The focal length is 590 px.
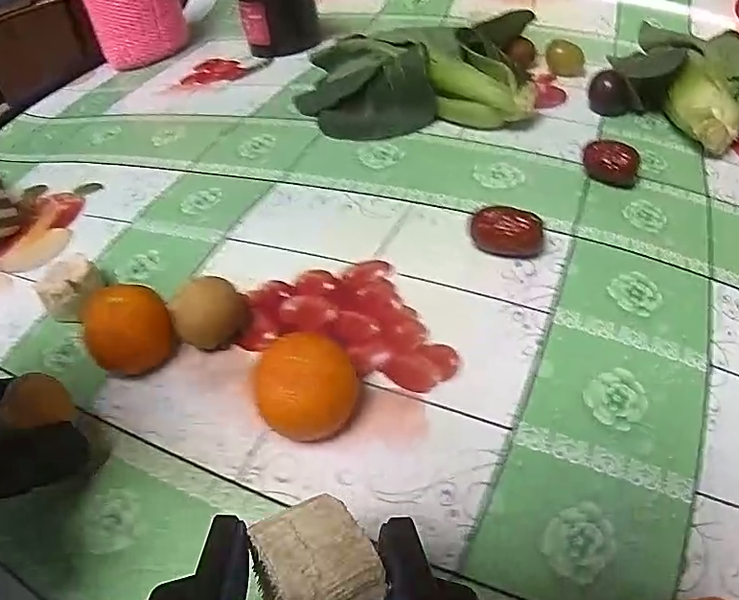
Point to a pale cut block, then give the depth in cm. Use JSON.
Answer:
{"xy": [316, 574], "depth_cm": 9.4}

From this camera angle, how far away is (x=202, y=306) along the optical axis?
0.618ft

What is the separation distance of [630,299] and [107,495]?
18.6cm

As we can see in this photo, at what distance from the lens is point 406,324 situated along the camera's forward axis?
7.76 inches

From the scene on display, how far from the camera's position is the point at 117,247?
0.252 m

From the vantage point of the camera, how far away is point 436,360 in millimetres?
185

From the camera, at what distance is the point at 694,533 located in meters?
0.134

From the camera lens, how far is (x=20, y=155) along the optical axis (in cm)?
35.9

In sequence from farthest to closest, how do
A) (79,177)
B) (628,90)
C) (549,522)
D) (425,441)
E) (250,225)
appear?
(79,177), (628,90), (250,225), (425,441), (549,522)

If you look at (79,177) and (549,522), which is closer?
(549,522)

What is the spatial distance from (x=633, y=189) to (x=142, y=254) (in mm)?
220

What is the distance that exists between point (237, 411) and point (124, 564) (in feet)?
0.193

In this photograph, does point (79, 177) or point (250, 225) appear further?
point (79, 177)

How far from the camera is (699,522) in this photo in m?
0.136

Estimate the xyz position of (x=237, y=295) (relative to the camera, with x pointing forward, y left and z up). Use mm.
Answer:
(195, 44, 2)

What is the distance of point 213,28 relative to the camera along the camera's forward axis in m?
0.507

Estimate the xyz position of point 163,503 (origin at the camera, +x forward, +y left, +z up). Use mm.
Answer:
(156, 59, -58)
